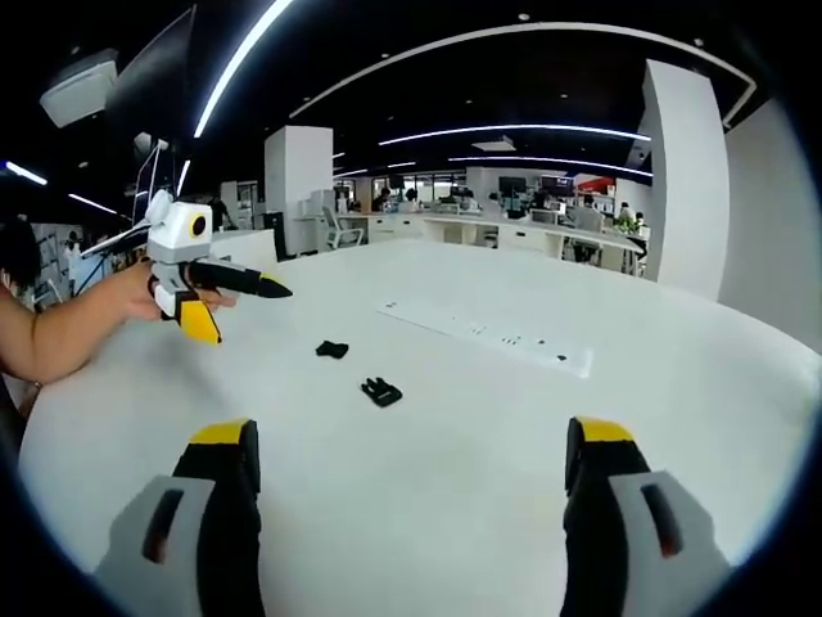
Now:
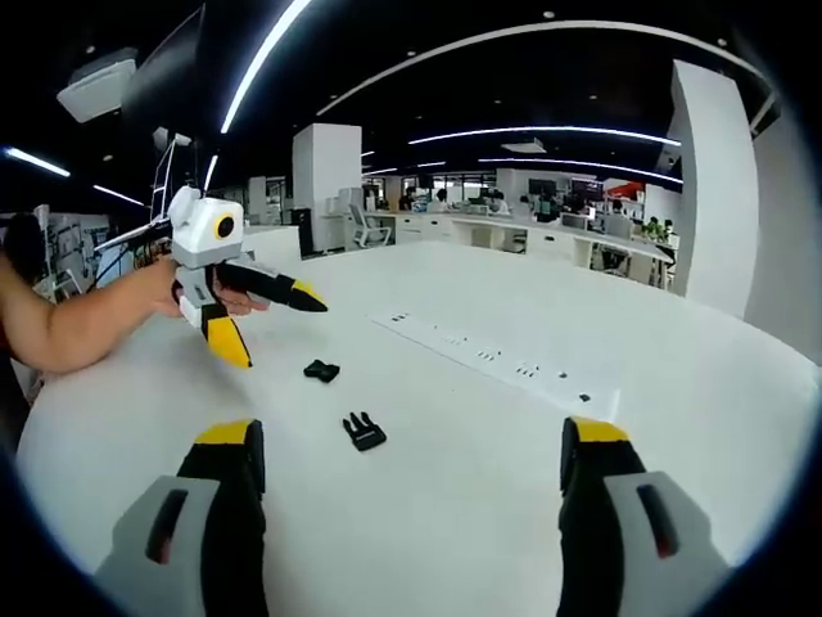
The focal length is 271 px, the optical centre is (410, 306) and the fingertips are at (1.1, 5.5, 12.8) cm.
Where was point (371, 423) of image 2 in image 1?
[387, 385]
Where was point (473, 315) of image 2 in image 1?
[458, 300]
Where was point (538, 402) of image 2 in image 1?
[524, 362]
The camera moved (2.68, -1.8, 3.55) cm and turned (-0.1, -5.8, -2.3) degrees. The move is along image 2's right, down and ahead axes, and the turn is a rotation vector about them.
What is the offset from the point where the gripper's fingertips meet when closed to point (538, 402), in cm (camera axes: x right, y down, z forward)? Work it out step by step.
Same point in image 1: (524, 362)
Lens distortion: too large to triangulate
Estimated depth ≈ 18.4 cm
Right of the camera ≈ 10.0 cm
Down from the camera ≈ 7.5 cm
From the fingertips = (right, down, depth) − fingertips = (10.0, 7.5, 18.4) − (1.1, 5.5, 12.8) = (8.9, 2.0, 5.6) cm
Would the fingertips close on that exact spot? no
